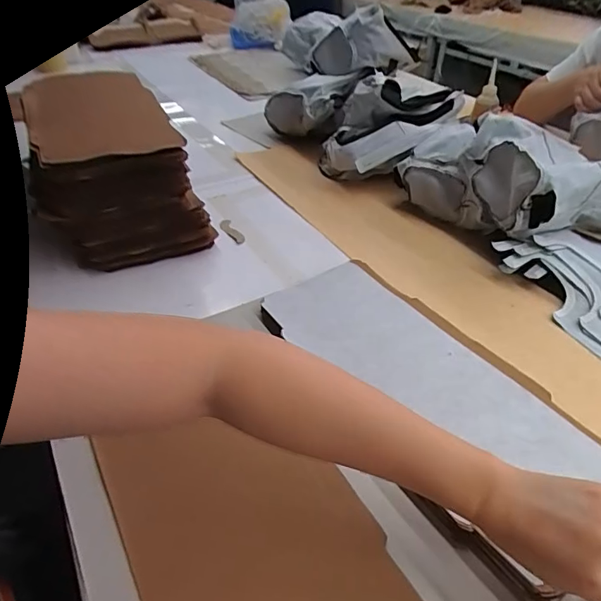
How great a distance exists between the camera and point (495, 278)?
683mm

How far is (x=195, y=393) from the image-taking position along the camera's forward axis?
311mm

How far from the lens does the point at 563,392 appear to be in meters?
0.526

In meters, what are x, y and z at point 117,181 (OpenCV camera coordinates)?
(-0.232, -0.151, 0.589)

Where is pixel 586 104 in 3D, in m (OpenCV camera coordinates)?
(0.557, -0.382, 0.901)

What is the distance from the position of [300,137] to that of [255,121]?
13.1 cm

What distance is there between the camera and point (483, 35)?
1939 mm

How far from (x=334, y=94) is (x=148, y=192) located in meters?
0.495

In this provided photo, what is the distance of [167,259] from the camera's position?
2.278ft

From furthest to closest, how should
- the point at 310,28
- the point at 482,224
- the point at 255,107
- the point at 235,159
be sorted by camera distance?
the point at 310,28 → the point at 255,107 → the point at 235,159 → the point at 482,224

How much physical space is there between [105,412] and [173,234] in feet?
1.398

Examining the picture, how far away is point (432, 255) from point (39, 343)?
1.970 feet

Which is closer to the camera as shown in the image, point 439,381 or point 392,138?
point 439,381

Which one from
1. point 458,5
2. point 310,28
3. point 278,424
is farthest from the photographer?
point 458,5

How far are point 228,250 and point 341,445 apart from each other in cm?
45.4

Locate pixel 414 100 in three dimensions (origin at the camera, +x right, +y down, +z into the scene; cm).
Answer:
(22.1, -38.8, 90.1)

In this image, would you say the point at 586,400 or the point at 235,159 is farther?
the point at 235,159

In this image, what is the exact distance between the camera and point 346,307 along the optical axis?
602 mm

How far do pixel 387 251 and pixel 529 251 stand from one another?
0.207 m

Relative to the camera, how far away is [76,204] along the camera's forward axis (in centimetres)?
58.8

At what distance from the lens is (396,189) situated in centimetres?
84.9

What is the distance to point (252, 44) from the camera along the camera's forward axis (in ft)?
4.853
